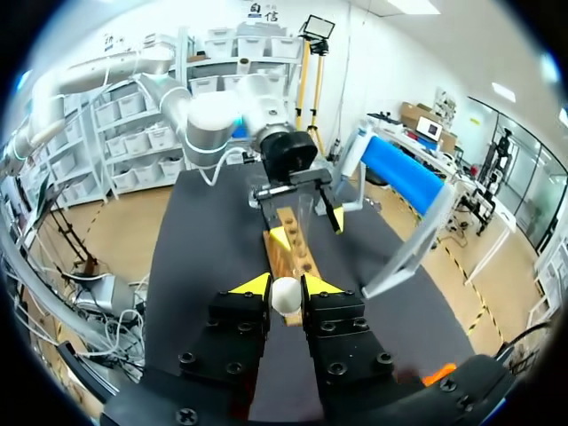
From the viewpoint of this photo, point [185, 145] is 35.6 cm away.
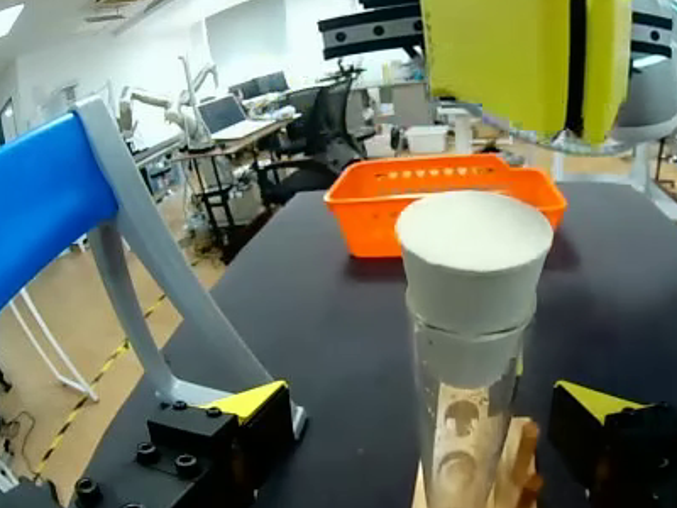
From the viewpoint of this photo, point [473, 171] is 49.2 cm away.
